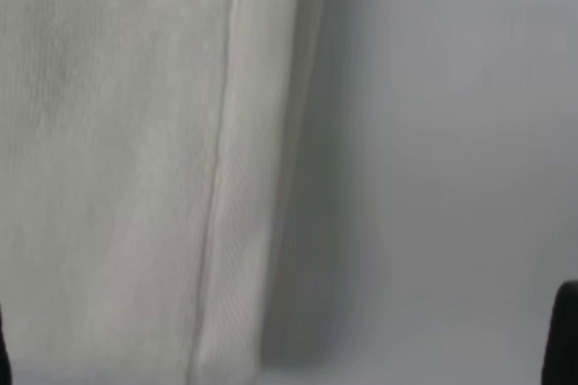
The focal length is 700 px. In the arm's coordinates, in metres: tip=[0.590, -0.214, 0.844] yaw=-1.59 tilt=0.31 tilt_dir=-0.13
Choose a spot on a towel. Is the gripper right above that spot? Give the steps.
Towel: at (88, 2)
Spot straight below the gripper: (236, 196)
Error right in the picture ≈ -0.044 m
Error up in the picture ≈ 0.058 m
Picture right, in the arm's axes = (cos(yaw), sin(yaw)) = (cos(-1.59), sin(-1.59)) = (-0.019, -1.000)
Picture up, in the arm's axes = (-sin(yaw), cos(yaw)) = (1.000, -0.019)
Move = error right × picture right + error up × picture up = -0.044 × (-0.019, -1.000) + 0.058 × (1.000, -0.019) = (0.059, 0.043) m
Target = tip + move = (0.590, -0.214) + (0.059, 0.043) = (0.649, -0.171) m
Distance to move = √(0.059² + 0.043²) = 0.073 m
Lined up (within 0.02 m)? 0.073 ≥ 0.02, so no
